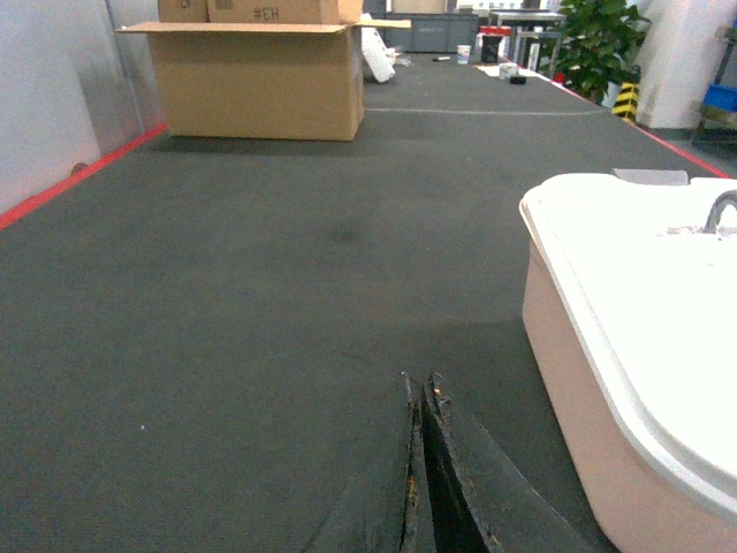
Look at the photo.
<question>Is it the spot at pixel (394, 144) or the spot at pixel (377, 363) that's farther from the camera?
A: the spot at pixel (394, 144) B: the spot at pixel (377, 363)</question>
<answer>A</answer>
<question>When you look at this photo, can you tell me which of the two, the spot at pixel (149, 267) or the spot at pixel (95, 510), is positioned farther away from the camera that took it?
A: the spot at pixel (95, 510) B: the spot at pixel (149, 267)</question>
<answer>B</answer>
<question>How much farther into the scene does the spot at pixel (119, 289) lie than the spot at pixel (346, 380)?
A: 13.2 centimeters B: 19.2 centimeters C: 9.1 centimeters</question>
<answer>A</answer>
